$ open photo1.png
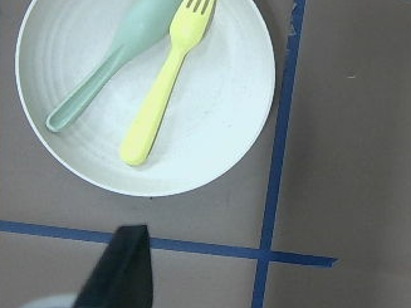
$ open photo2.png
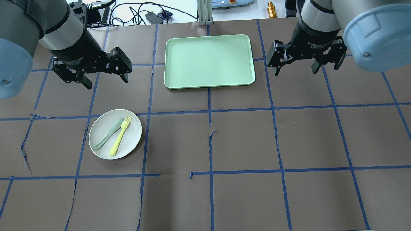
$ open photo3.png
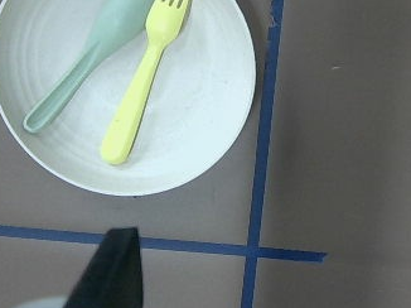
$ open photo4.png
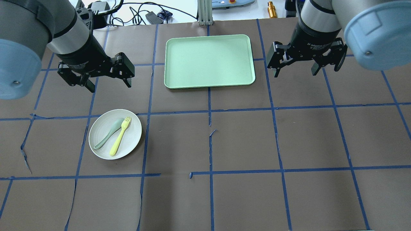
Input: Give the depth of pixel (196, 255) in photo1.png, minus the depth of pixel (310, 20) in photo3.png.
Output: 3.1 inches
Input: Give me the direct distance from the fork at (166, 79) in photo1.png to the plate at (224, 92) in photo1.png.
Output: 1.8 inches
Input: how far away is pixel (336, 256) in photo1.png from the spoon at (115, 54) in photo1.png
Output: 9.8 inches
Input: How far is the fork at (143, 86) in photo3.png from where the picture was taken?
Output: 18.1 inches
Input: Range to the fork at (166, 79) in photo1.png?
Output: 18.3 inches
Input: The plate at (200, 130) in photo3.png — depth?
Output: 18.5 inches
